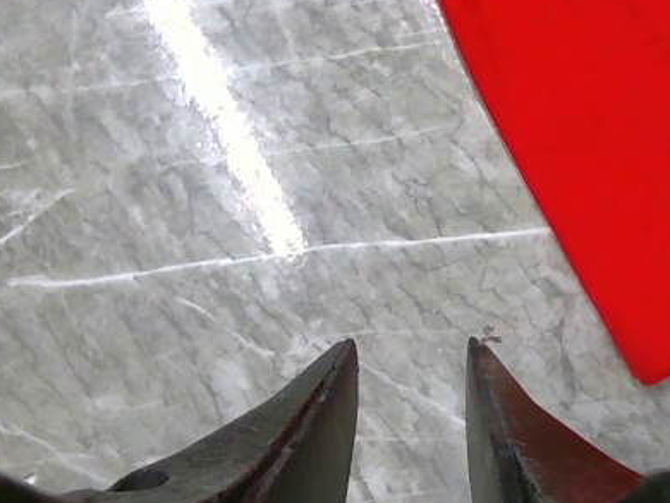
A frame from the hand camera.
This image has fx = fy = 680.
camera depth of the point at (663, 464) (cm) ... 23.0
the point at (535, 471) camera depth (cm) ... 7.6
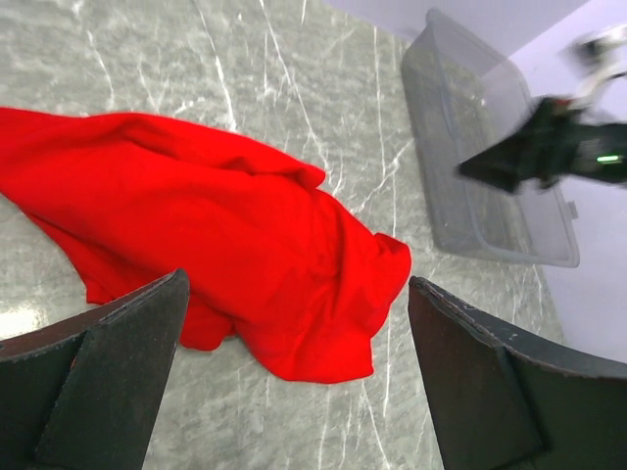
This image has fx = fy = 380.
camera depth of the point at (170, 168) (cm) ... 28.5
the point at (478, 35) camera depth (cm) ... 75.6
